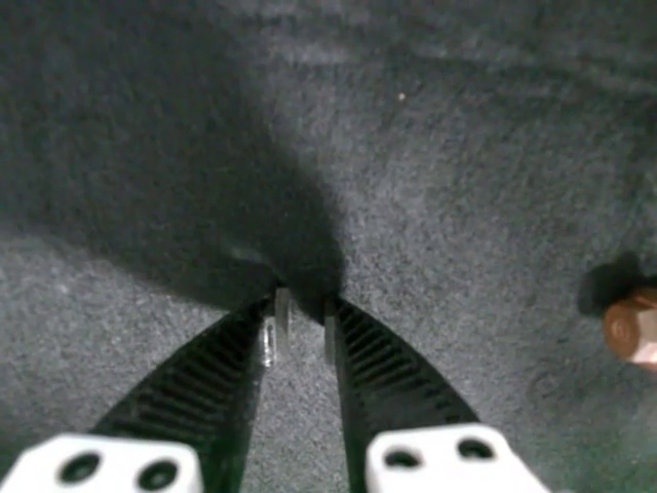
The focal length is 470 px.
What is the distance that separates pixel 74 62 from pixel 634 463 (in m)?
0.20

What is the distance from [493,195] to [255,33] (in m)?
0.06

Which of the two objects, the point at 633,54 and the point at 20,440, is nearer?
the point at 633,54

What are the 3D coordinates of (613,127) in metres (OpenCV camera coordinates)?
(0.061, -0.023, 0.097)

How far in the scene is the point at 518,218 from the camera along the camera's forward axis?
0.11 meters

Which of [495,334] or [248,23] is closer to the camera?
[248,23]

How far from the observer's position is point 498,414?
13.9 centimetres

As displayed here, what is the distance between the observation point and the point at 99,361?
0.410ft

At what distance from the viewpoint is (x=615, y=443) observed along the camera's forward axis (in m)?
0.15

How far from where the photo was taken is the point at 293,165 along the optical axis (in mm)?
99

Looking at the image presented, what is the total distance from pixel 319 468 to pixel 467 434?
0.09 metres

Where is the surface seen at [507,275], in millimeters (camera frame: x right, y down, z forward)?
(46, 9, 114)

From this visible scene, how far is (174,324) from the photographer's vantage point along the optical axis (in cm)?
12.0

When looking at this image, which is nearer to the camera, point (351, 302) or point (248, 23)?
point (248, 23)

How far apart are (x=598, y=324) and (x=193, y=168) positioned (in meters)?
0.11

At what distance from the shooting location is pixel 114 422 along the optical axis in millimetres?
78

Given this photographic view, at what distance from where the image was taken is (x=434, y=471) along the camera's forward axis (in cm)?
6.8

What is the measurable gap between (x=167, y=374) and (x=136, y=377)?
0.04 m

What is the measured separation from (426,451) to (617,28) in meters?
0.08

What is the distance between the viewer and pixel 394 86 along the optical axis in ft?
0.30

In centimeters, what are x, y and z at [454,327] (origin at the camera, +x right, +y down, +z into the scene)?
(3.5, 2.3, 12.2)
